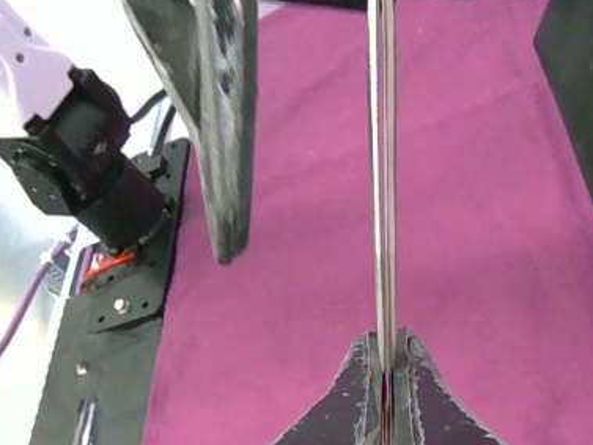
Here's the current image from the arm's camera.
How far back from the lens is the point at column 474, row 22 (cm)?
56.8cm
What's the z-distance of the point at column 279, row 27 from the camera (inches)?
28.1in
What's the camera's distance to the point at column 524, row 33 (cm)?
52.8cm
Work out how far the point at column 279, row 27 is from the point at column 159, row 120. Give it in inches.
6.0in
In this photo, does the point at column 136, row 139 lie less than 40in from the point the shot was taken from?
yes
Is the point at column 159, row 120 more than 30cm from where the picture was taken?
yes
